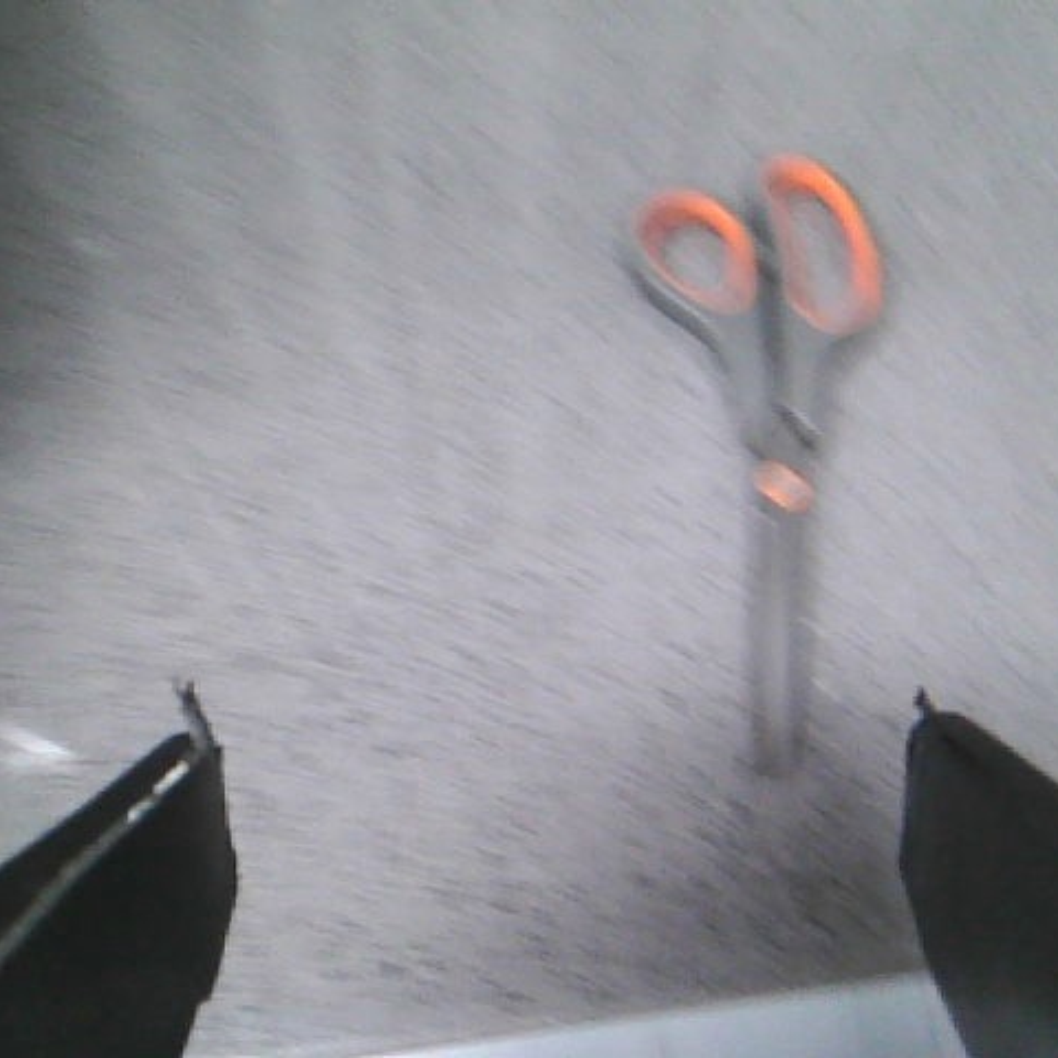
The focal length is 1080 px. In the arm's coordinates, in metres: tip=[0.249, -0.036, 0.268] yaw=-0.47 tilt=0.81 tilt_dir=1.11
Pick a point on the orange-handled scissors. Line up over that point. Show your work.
Orange-handled scissors: at (776, 419)
Spot straight below the gripper: (580, 928)
Error right in the image: about 0.060 m
Error up in the image: about 0.131 m
Image right, in the arm's axes = (cos(yaw), sin(yaw)) = (cos(-0.47), sin(-0.47)) = (0.892, -0.453)
Image up, in the arm's axes = (-sin(yaw), cos(yaw)) = (0.453, 0.892)
Move = error right * image right + error up * image up = 0.060 * (0.892, -0.453) + 0.131 * (0.453, 0.892) = (0.113, 0.090) m
New position = tip + move = (0.249, -0.036) + (0.113, 0.090) = (0.362, 0.054) m
Length of the move = sqrt(0.113^2 + 0.090^2) = 0.144 m
Lined up before moving (within 0.02 m)? 0.144 >= 0.02, so no
